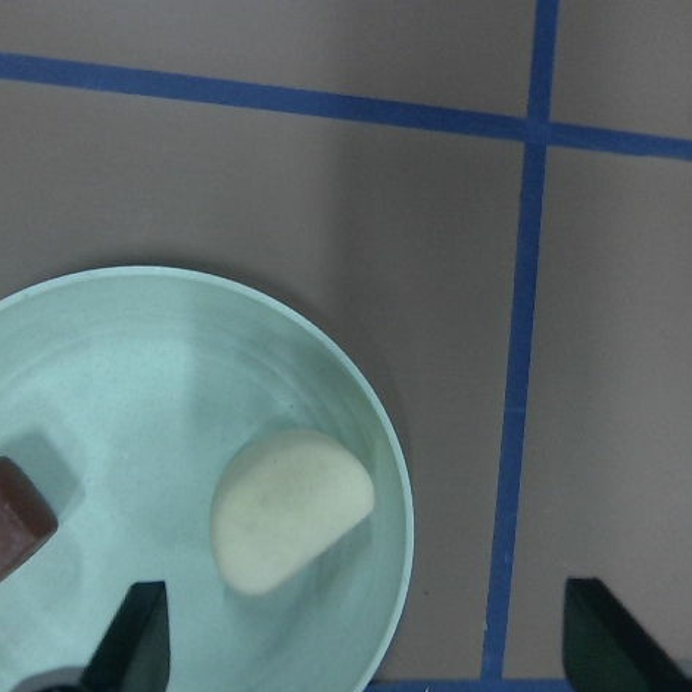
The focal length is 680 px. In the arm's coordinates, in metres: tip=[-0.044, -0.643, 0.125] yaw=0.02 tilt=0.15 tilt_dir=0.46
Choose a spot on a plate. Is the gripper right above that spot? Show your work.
Plate: at (122, 382)
Going straight down, the gripper lands at: (314, 513)
Offset right in the image ≈ -0.068 m
Offset up in the image ≈ 0.043 m
Image right, in the arm's axes = (cos(yaw), sin(yaw)) = (cos(0.02), sin(0.02)) = (1.000, 0.020)
Image up, in the arm's axes = (-sin(yaw), cos(yaw)) = (-0.020, 1.000)
Move = offset right * image right + offset up * image up = -0.068 * (1.000, 0.020) + 0.043 * (-0.020, 1.000) = (-0.069, 0.042) m
Goal = tip + move = (-0.044, -0.643) + (-0.069, 0.042) = (-0.113, -0.601) m
Distance to move = sqrt((-0.069)^2 + 0.042^2) = 0.081 m
Lined up (within 0.02 m)? 0.081 >= 0.02, so no
